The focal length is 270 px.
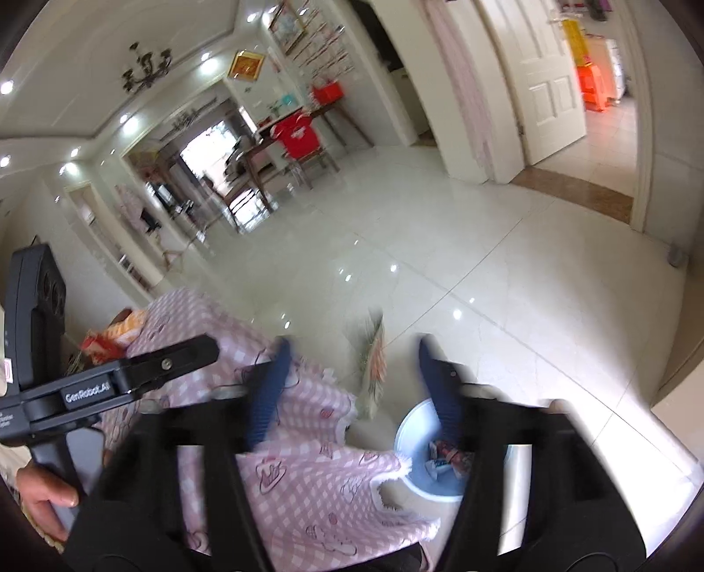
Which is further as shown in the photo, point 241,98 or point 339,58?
point 241,98

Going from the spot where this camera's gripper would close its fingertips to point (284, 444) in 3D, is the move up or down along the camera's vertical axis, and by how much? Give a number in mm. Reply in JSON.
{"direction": "down", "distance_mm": 137}

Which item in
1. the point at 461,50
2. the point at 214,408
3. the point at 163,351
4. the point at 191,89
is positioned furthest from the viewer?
the point at 191,89

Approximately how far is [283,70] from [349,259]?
3.594 m

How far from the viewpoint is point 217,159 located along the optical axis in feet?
14.215

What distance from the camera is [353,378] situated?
94.5cm

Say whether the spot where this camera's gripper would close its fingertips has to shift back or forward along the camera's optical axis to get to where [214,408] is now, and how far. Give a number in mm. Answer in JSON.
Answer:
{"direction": "back", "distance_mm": 67}

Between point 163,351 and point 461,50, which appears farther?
point 461,50

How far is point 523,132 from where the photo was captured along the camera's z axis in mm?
1208

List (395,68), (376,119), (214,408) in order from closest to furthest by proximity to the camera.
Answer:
(214,408) → (395,68) → (376,119)

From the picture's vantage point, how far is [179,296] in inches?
14.50

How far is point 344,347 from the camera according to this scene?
3.511ft

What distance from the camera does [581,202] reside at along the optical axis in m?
0.959

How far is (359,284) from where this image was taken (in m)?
1.310

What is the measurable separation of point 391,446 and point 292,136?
8.569 ft

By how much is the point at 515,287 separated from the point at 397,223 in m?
0.821

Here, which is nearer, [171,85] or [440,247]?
[440,247]

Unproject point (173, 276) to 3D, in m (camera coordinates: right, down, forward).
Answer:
(-2.507, 0.066, 3.199)

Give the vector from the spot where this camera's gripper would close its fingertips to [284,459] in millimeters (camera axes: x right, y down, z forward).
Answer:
(-74, 164, 103)

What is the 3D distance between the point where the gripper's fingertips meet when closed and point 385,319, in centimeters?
97.3

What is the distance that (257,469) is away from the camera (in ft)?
0.688

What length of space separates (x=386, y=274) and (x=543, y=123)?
4.544 ft

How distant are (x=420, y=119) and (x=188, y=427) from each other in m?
2.940

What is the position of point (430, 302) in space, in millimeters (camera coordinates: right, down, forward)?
(302, 122, 1033)

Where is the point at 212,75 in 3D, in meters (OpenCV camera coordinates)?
(-2.216, -3.101, 3.010)

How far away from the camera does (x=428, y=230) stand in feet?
4.475

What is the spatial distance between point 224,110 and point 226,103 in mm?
150
